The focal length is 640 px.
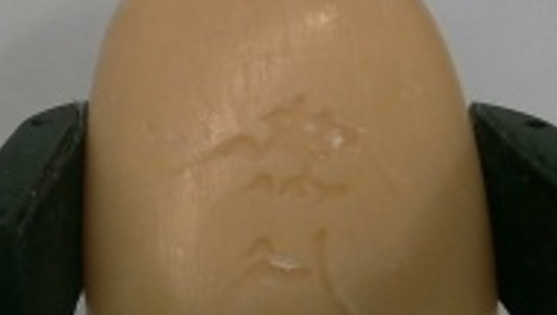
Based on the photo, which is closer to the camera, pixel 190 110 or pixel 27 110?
pixel 190 110

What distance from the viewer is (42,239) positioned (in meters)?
0.072

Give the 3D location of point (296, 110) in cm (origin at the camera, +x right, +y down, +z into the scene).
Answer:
(0.2, -0.6, 8.0)

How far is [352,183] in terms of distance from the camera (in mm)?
79

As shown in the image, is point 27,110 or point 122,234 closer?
point 122,234

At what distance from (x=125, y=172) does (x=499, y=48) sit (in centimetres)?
12.7

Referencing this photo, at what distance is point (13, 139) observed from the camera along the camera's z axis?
0.271 ft

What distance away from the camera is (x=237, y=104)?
0.260ft

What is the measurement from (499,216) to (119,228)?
0.050 meters

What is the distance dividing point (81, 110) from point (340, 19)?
0.040 metres

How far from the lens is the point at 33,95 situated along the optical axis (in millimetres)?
159

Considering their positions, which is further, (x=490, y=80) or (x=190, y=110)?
(x=490, y=80)

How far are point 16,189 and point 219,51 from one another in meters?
0.030

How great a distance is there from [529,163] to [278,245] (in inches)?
1.31

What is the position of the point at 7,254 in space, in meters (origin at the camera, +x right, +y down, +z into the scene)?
(-0.028, 0.010, 0.065)

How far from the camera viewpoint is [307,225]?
0.251ft

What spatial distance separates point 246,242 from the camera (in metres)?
0.075

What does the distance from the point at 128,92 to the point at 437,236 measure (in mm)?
43

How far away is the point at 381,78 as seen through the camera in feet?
0.273

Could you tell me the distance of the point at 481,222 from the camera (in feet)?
0.289

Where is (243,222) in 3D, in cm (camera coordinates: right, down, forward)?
(-0.4, 0.8, 7.6)
